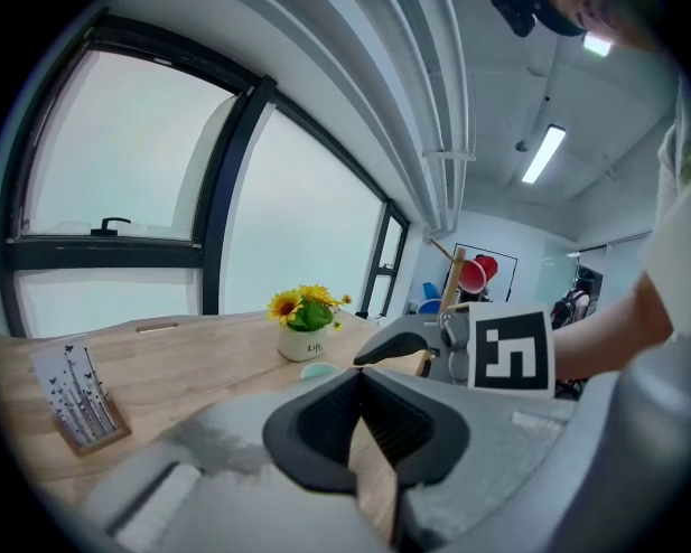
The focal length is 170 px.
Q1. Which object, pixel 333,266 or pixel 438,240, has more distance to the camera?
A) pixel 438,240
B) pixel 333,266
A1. A

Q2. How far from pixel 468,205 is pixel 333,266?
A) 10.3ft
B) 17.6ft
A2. A

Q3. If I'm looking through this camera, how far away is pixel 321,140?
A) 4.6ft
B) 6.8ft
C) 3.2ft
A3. C

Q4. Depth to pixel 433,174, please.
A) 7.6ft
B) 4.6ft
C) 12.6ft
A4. B

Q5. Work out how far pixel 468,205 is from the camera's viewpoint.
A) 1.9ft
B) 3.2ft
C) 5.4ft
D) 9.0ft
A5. D

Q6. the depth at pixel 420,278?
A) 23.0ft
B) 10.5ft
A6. B

